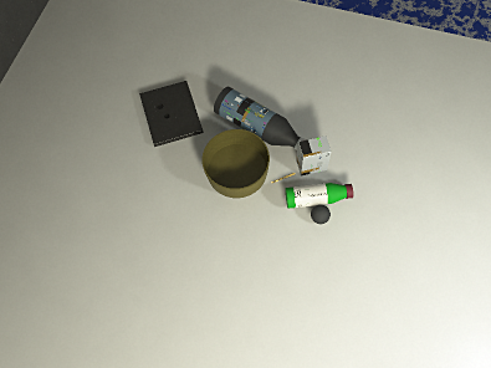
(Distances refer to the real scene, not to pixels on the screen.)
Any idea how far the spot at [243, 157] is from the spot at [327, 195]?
0.206 meters
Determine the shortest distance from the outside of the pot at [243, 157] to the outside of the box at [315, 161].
0.060 meters
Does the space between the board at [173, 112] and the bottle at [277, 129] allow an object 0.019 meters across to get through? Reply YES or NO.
YES
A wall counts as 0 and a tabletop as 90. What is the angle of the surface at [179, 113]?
90°
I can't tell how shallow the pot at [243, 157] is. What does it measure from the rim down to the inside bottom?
0.053 meters
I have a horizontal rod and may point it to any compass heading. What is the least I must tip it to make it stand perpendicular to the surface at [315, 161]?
1°
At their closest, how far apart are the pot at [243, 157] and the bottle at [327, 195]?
0.047 meters
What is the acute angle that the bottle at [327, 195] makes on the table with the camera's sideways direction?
6°
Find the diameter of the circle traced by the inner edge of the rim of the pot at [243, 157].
0.134 meters
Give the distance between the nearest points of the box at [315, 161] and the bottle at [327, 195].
0.034 meters
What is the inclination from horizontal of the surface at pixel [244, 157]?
0°
